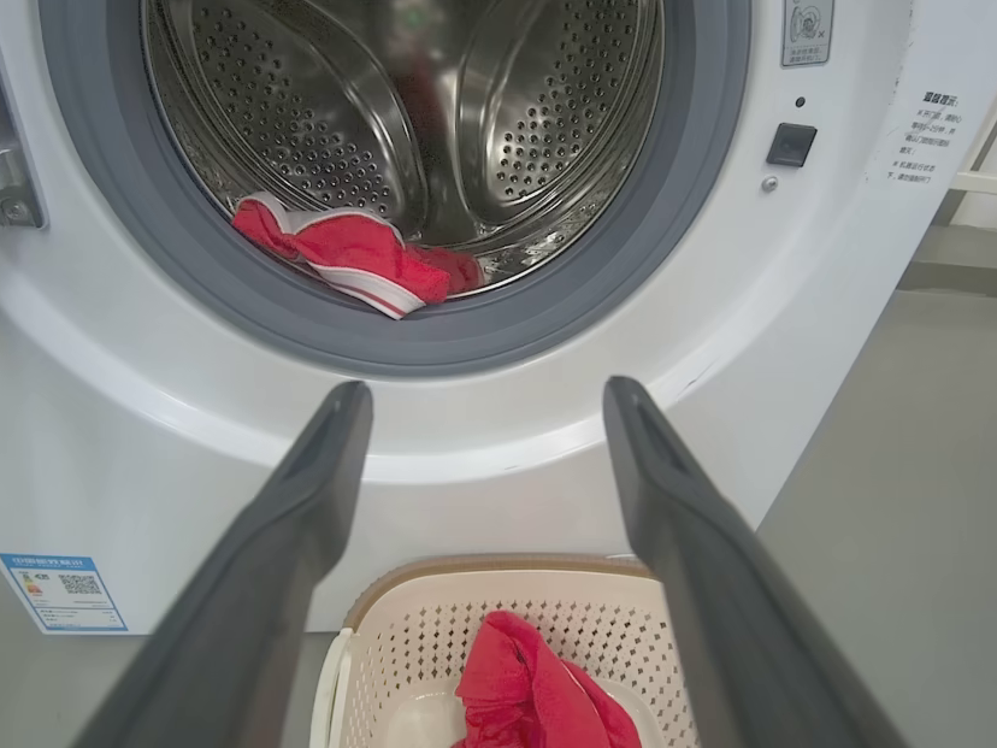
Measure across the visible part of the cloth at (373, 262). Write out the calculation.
True size ≈ 15.9 cm
Edges: (238, 205), (449, 294)
Apparent size = sqrt((449 - 238)^2 + (294 - 205)^2) = 229 px
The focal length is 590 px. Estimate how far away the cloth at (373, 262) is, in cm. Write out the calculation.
Depth = focal length * true size / apparent size = 590 * 15.9 / 229 = 41.0 cm
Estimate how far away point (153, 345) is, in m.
0.353
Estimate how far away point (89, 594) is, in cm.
46.0
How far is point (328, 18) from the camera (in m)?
0.583
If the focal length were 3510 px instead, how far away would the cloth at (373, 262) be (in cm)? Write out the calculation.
Depth = focal length * true size / apparent size = 3510 * 15.9 / 229 = 243.7 cm
